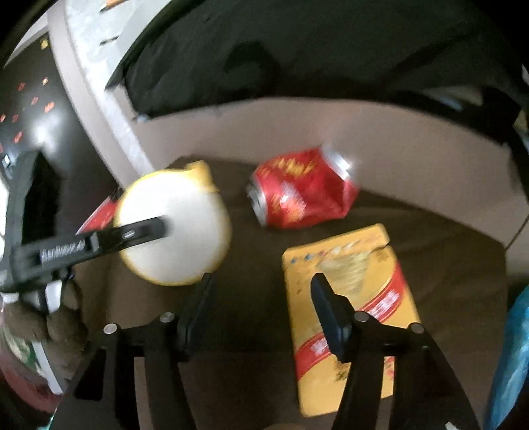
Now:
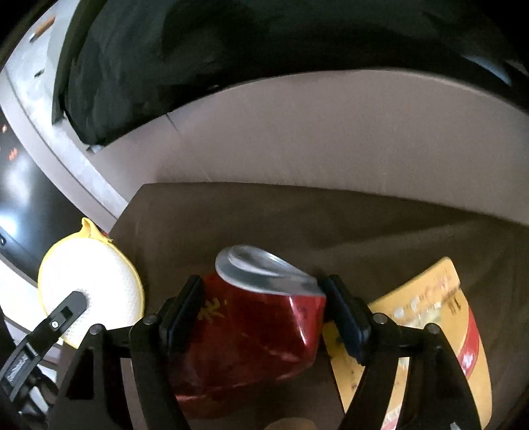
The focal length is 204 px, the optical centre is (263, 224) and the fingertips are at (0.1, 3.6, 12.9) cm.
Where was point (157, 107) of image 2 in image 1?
[211, 100]
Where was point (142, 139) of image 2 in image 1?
[187, 119]
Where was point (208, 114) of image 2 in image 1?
[244, 112]
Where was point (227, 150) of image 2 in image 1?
[251, 140]
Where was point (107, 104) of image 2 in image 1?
[172, 86]
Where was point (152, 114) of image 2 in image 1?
[205, 103]
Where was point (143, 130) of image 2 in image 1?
[191, 113]
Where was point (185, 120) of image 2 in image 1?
[226, 113]
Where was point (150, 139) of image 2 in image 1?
[194, 121]
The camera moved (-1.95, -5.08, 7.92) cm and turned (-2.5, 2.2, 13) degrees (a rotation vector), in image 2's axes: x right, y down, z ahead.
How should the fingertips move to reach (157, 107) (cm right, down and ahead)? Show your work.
Match in image 1: (211, 100)
Lens distortion: too large to triangulate
Estimated depth: about 14.8 cm
Right of the camera: about -9.9 cm
Down from the camera: about -10.8 cm
Offset = (right, down, depth) - fingertips = (-9.9, -10.8, 14.8) - (0.1, 3.6, 12.9) = (-10.0, -14.4, 1.9) cm
Between the fingers? no
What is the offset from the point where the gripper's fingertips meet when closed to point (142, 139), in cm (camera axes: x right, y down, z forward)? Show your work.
Match in image 1: (187, 119)
Lens distortion: too large to triangulate
Estimated depth: about 22.4 cm
Right of the camera: about -16.5 cm
Down from the camera: about -11.6 cm
Offset = (right, down, depth) - fingertips = (-16.5, -11.6, 22.4) - (0.1, 3.6, 12.9) = (-16.6, -15.2, 9.5) cm
Between the fingers? no
